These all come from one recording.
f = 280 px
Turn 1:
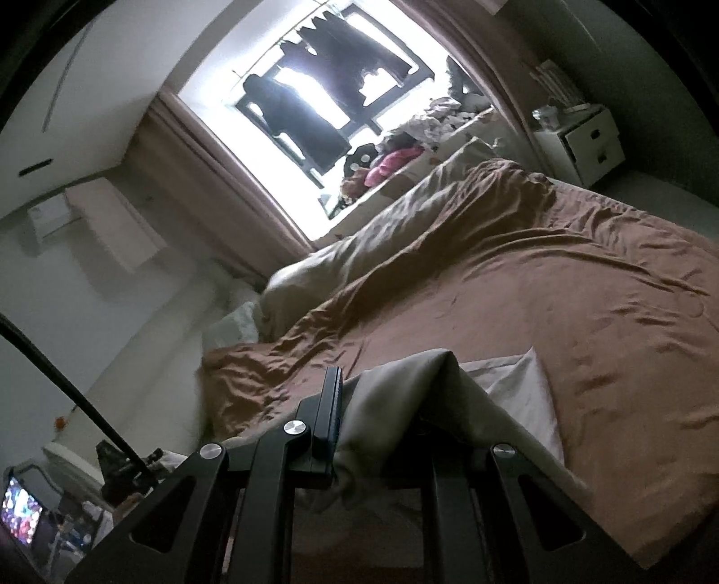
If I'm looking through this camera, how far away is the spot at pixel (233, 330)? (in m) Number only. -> 1.40
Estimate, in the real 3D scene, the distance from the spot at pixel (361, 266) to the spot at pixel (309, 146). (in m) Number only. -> 1.17
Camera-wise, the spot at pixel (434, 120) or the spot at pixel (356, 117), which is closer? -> spot at pixel (434, 120)
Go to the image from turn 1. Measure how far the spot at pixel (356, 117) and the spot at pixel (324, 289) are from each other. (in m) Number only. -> 1.61
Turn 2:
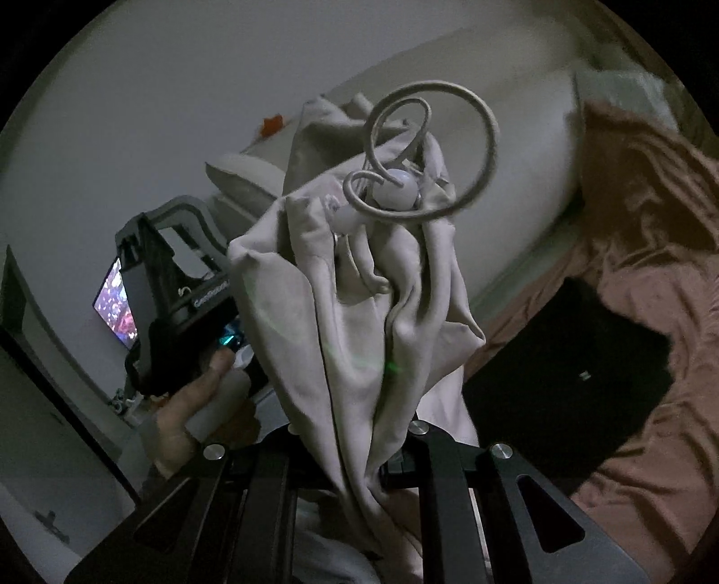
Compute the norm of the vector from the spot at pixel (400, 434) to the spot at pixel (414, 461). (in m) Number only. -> 0.01
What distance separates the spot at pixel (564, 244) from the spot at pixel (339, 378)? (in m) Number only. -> 0.62
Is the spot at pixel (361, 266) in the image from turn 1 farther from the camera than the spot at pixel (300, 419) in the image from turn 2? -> Yes
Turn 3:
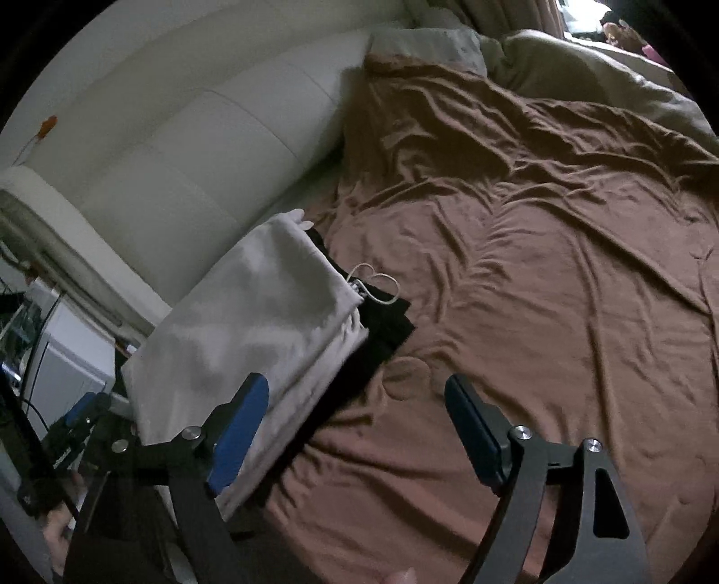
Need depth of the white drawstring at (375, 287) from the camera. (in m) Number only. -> 0.38
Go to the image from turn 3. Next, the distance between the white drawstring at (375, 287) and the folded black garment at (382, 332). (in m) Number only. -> 0.07
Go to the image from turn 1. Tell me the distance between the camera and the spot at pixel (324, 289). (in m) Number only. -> 1.27
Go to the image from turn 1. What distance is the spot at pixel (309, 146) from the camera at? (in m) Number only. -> 1.77
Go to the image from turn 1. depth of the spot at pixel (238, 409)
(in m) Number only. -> 1.04
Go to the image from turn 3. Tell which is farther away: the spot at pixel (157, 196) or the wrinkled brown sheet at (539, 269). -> spot at pixel (157, 196)
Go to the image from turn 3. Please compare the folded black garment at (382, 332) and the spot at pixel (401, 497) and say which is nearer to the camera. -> spot at pixel (401, 497)
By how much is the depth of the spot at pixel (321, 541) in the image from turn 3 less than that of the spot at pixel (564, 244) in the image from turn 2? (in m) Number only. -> 0.29
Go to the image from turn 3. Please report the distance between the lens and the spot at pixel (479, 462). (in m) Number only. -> 0.08
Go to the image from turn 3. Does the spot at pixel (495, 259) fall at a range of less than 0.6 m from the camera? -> Yes
